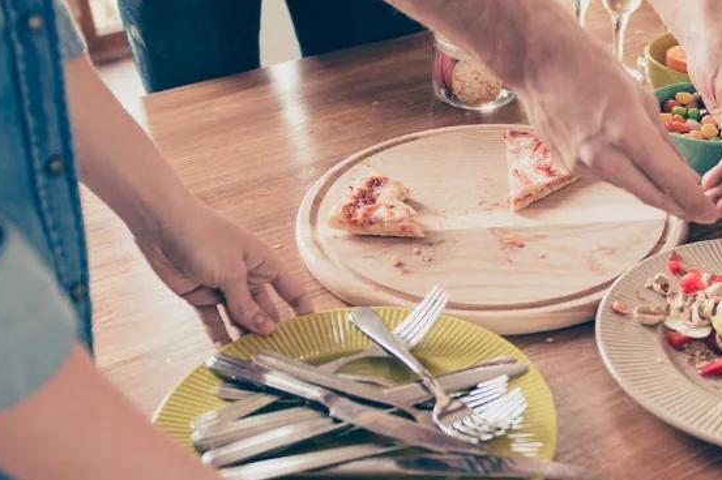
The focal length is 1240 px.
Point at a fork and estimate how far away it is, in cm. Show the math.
Position in the image: (268, 445)
Endpoints: (203, 458), (525, 405)
Apparent size = sqrt((525 - 203)^2 + (458 - 405)^2) = 326 px
Physical size ≈ 21.1 cm
Depth = focal length * physical size / apparent size = 1240 * 21.1 / 326 = 80.3 cm
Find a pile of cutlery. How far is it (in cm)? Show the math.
Position in the image: (364, 408)
Endpoints: (192, 421), (581, 468)
Apparent size = sqrt((581 - 192)^2 + (468 - 421)^2) = 392 px
Physical size ≈ 25.1 cm
Depth = focal length * physical size / apparent size = 1240 * 25.1 / 392 = 79.4 cm
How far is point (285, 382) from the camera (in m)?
0.815
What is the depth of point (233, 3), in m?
1.487
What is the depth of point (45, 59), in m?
0.680
